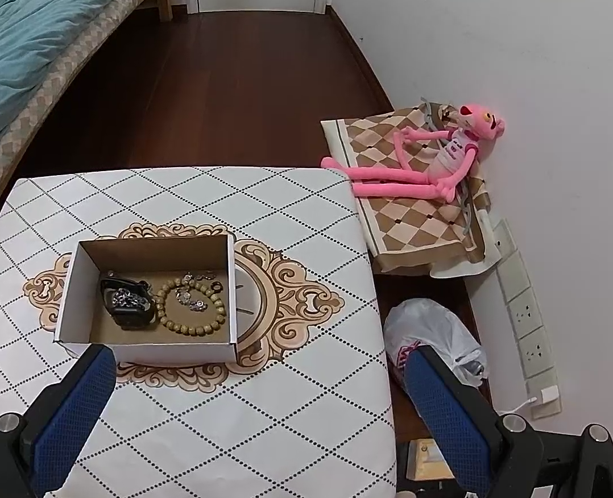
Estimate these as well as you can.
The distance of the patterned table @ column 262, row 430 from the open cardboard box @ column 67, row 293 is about 0.246 m.
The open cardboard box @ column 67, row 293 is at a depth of 0.296 m.
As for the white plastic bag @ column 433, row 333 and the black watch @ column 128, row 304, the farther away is the white plastic bag.
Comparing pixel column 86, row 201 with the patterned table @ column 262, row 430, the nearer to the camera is the patterned table @ column 262, row 430.
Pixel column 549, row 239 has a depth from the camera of 0.580 m.
